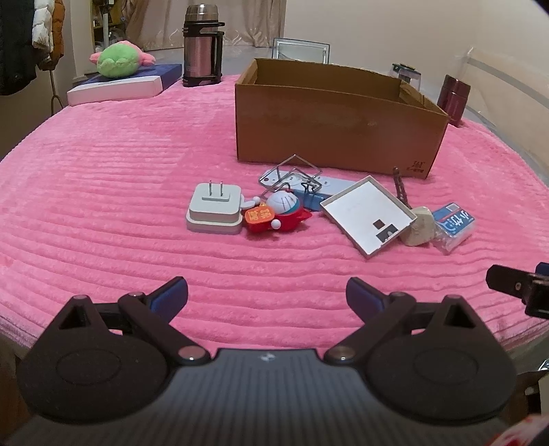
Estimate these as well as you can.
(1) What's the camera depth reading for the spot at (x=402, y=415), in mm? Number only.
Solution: 35
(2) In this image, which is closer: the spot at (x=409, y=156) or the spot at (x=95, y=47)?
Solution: spot at (x=409, y=156)
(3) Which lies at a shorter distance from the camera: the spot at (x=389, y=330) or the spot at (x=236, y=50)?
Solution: spot at (x=389, y=330)
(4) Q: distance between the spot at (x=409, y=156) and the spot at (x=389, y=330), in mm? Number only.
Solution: 375
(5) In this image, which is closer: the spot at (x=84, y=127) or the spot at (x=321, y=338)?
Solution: spot at (x=321, y=338)
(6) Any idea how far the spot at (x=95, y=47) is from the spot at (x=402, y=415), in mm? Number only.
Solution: 2321
